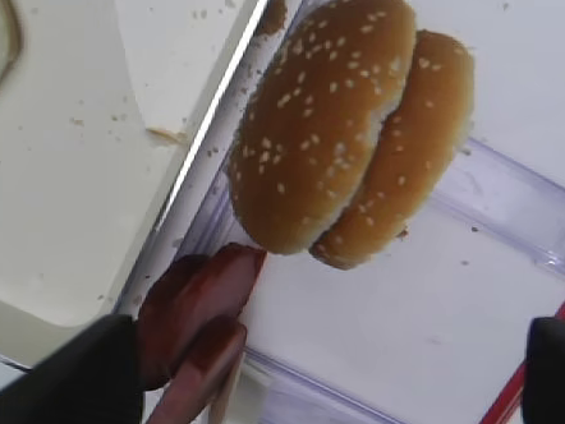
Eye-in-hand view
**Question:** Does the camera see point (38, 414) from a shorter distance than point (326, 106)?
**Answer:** Yes.

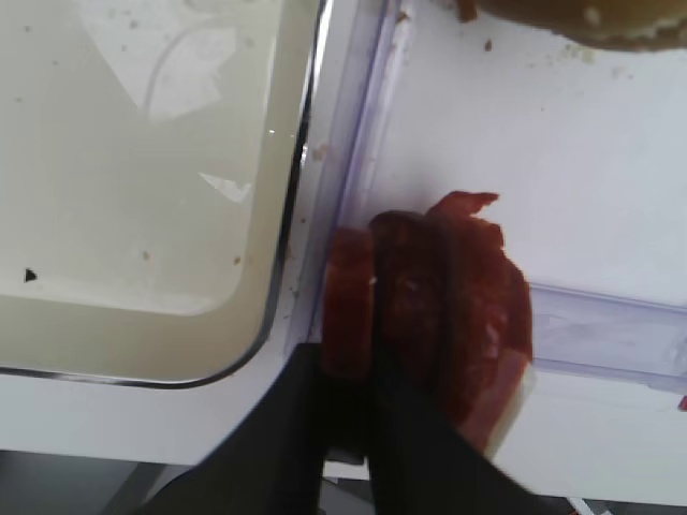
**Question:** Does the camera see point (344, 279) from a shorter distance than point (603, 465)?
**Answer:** Yes.

